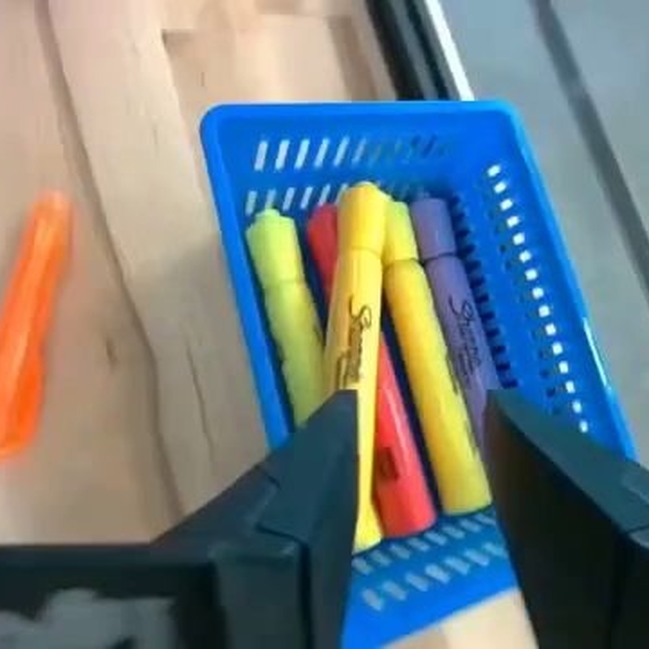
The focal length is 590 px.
**Should I advise someone starting from the yellow marker @ (x=359, y=307) to search to the right in the image for the orange marker @ (x=22, y=325)?**
no

**Someone faces the lens and wants the yellow marker @ (x=359, y=307). Starting from the orange marker @ (x=22, y=325), which way should they reach, their left or right?**
left

**I want a half-size crop that excludes the part of the tray @ (x=525, y=237). Which half do I discard, left or right?**
right

